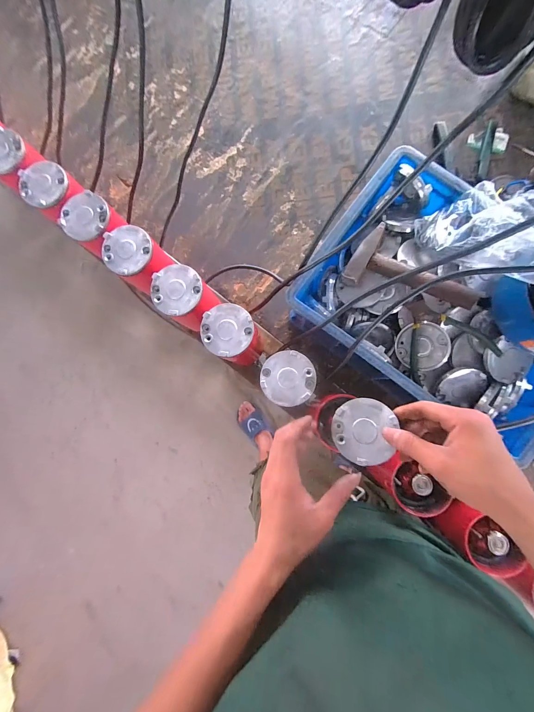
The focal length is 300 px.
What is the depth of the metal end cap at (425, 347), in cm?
45.3
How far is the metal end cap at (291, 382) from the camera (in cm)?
40.8
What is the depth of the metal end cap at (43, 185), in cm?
46.3
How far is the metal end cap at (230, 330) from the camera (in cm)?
41.8
